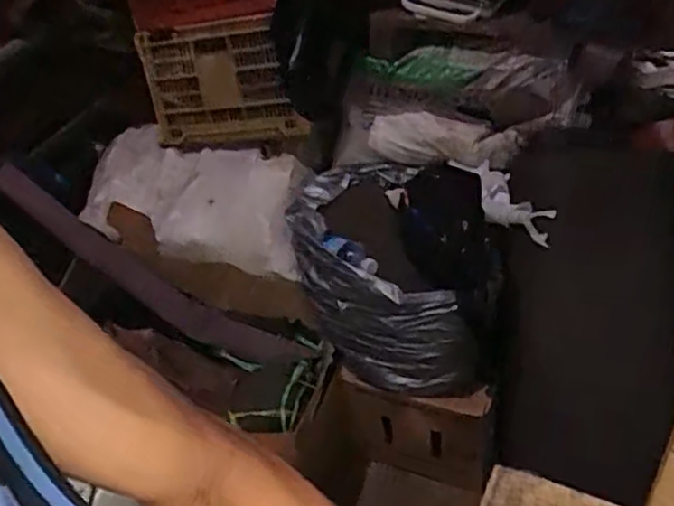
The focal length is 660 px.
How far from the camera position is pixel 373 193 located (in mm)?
1506

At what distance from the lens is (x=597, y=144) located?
51.50 inches

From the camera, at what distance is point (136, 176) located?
5.773 feet

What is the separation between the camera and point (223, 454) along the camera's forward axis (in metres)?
0.354

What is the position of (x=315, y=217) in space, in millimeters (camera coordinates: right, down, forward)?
(-45, -75, 1386)

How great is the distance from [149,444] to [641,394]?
1247mm

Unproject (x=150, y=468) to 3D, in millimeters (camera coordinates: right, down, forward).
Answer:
(-90, 103, 316)

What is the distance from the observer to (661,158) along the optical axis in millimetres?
1309

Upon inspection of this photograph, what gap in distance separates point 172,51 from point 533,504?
147.2cm

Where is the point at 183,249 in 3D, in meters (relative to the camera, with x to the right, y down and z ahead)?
(-0.387, -0.008, 1.664)

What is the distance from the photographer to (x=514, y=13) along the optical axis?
1254 mm

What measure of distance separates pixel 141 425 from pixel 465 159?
49.06 inches

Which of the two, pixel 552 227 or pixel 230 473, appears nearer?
pixel 230 473

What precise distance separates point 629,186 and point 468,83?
0.387 meters

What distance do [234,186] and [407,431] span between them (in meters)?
0.748

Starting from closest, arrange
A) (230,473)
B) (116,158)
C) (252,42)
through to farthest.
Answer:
(230,473)
(252,42)
(116,158)

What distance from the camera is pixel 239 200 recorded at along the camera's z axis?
1.685 metres

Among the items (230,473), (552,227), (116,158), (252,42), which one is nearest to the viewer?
(230,473)

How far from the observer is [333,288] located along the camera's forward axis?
134.9cm

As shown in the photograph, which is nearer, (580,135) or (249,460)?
(249,460)

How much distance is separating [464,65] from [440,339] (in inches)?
22.49

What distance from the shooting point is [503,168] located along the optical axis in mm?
1429

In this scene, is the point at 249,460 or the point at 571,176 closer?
the point at 249,460
